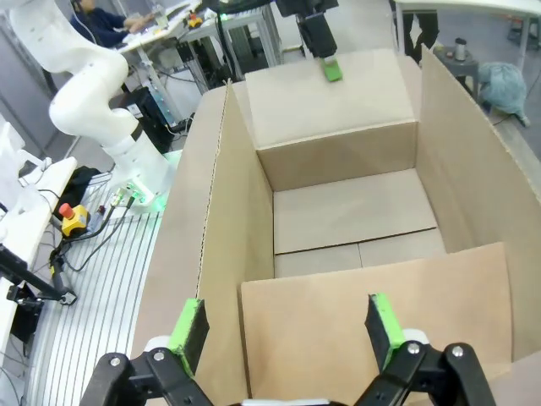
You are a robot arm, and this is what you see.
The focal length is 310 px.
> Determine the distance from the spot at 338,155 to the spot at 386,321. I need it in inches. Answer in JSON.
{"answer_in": 17.4}
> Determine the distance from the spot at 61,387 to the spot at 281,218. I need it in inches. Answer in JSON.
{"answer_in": 28.7}
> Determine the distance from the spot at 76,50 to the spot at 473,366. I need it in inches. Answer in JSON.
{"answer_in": 31.7}
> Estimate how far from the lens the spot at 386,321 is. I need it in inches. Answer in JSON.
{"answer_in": 4.3}
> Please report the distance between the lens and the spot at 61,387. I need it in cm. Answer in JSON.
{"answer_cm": 59.5}
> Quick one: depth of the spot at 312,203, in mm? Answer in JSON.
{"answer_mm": 565}
